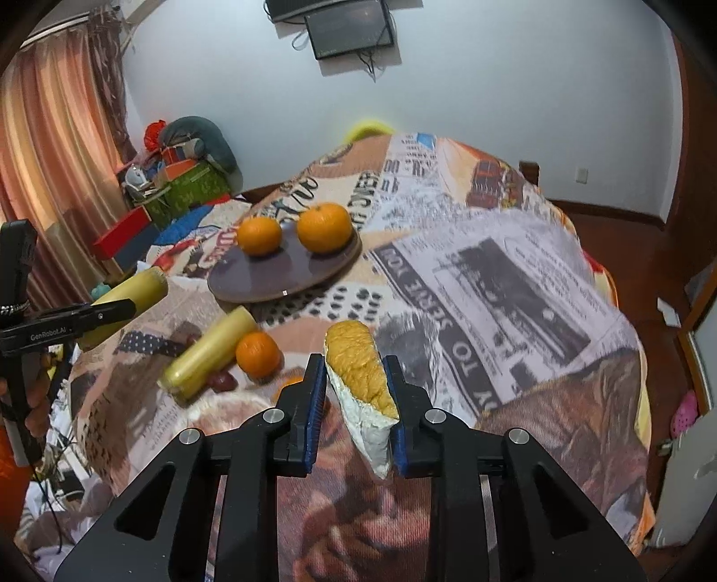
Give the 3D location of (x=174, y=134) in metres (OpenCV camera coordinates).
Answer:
(-1.121, -1.033, 1.265)

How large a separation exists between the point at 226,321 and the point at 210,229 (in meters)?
0.87

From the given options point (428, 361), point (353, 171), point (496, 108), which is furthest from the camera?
point (496, 108)

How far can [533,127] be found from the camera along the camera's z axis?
102.2 cm

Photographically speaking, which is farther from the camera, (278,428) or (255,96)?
(255,96)

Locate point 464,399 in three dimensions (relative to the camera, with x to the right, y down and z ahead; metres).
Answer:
(0.080, 0.072, 0.175)

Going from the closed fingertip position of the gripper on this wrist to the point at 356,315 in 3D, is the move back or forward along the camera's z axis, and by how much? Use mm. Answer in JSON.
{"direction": "forward", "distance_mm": 116}

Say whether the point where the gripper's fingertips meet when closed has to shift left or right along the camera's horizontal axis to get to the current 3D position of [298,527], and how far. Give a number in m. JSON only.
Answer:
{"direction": "left", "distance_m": 0.031}

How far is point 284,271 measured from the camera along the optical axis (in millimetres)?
330

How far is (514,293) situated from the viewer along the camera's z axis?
240 mm

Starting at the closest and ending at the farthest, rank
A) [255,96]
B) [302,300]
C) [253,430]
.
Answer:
1. [253,430]
2. [302,300]
3. [255,96]

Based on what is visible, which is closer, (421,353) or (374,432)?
(374,432)

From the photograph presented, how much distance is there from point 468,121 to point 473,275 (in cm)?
132.9

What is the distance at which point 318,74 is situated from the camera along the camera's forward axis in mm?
1099

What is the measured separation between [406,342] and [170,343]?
0.844ft

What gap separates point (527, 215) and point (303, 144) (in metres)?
1.43

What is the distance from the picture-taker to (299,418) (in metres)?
0.08

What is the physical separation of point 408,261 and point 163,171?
64.24 inches

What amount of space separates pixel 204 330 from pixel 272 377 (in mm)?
123

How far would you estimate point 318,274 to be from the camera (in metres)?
0.30

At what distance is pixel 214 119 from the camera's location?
4.427 feet

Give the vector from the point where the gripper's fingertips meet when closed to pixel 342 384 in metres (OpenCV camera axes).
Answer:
(-0.004, -0.003, -0.028)

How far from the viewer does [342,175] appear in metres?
0.54

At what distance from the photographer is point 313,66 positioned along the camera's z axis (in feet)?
3.50

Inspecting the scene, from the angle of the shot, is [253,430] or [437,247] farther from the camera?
[437,247]

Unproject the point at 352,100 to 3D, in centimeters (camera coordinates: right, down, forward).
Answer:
(0.7, -102.6, 118.6)

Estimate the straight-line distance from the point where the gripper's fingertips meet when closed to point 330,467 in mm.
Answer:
72
